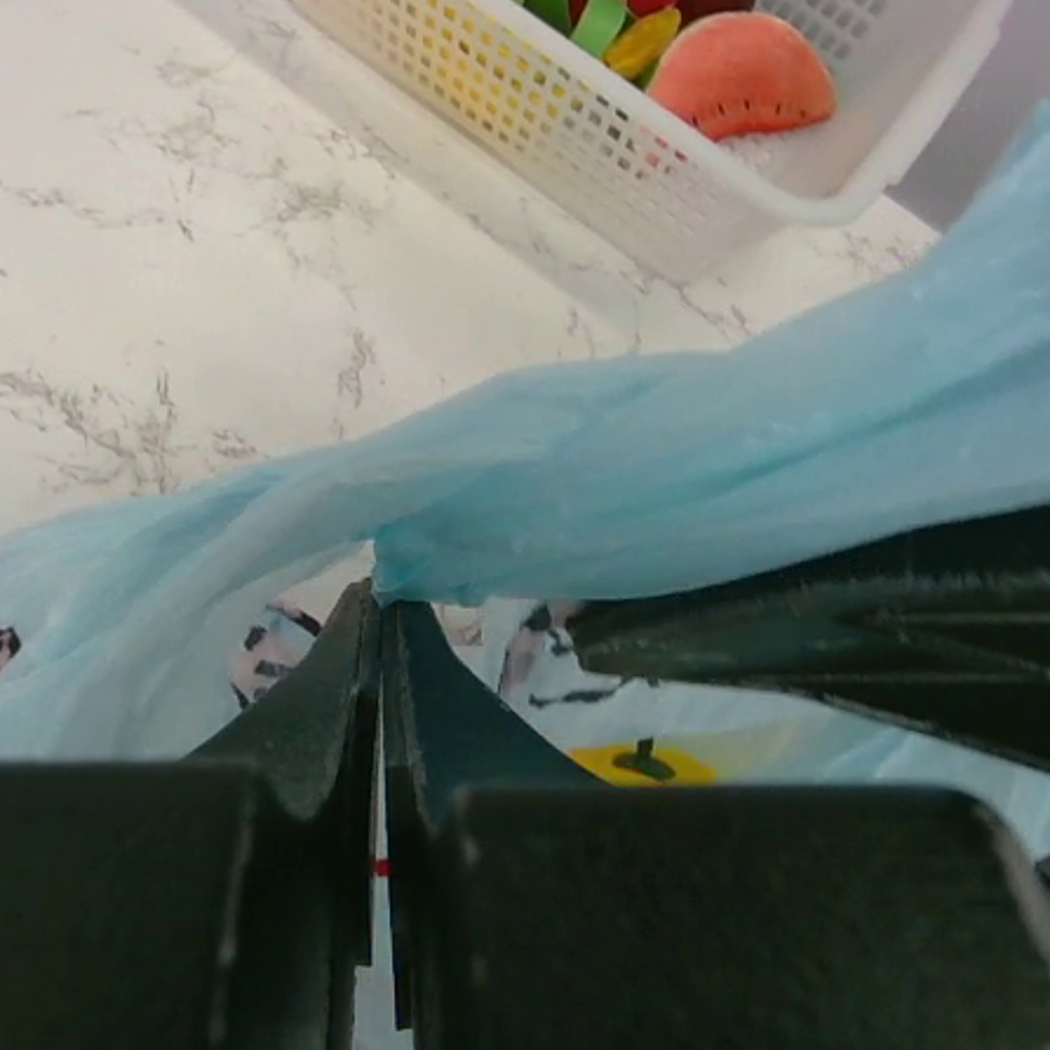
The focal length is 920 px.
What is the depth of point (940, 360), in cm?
8.9
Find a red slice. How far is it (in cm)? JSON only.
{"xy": [741, 73], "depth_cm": 50.0}
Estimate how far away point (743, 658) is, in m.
0.12
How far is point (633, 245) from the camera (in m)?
0.47
